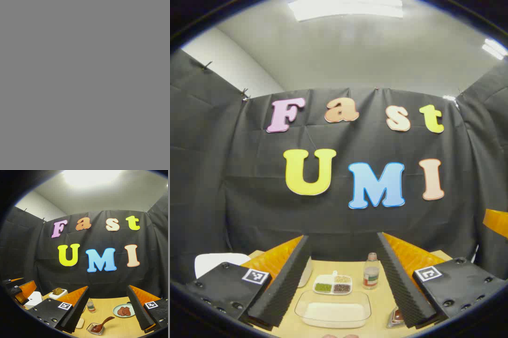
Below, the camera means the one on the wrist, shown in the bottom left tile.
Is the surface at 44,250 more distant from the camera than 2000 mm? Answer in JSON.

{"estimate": false}

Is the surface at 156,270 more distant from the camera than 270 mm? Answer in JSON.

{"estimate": true}

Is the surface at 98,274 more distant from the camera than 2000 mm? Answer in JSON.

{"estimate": false}

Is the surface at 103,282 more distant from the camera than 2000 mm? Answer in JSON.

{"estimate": false}

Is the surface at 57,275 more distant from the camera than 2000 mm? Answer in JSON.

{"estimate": false}

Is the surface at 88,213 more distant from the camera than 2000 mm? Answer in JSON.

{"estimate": false}

